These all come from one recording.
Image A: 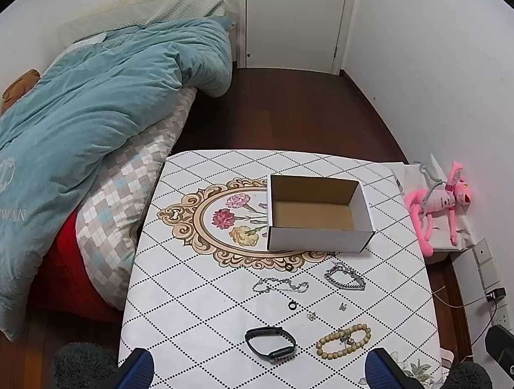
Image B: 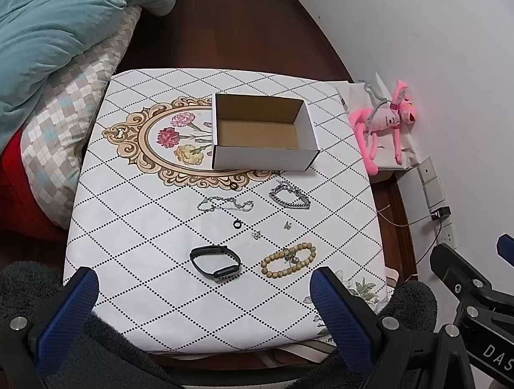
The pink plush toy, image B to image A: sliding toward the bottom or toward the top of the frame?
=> Toward the bottom
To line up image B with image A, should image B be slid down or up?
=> Down
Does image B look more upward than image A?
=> No
